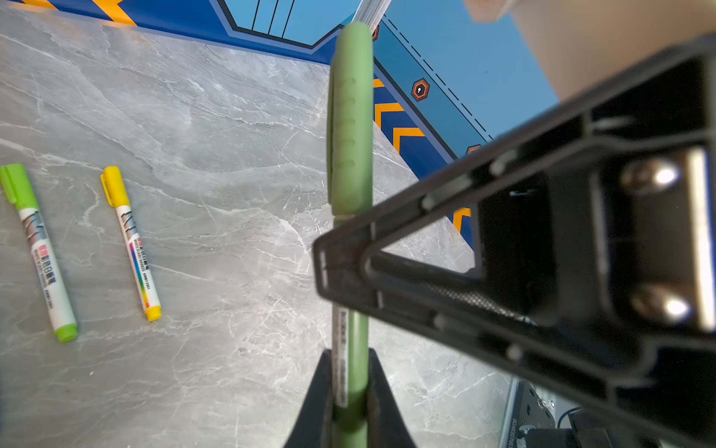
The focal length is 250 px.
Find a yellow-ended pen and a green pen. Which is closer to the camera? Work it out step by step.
Yellow-ended pen: pixel (110, 178), depth ~ 22.7 cm
Green pen: pixel (53, 293), depth ~ 17.1 cm
Depths: 17.1 < 22.7
Answer: green pen
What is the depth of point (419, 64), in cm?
58.2
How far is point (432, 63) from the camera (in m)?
0.56
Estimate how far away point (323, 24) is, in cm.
58.6
